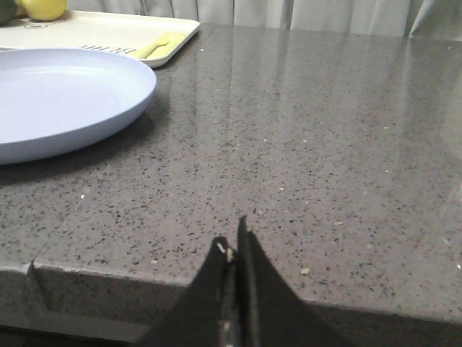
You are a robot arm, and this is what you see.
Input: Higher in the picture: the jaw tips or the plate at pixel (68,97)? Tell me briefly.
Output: The plate at pixel (68,97) is higher in the picture.
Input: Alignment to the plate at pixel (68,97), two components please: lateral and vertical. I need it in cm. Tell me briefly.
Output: Correction is 16.4cm to the left and 0.9cm up.
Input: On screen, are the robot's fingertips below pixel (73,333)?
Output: No.
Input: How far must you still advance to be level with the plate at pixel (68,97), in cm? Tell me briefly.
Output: 25.6cm in the pointing direction.
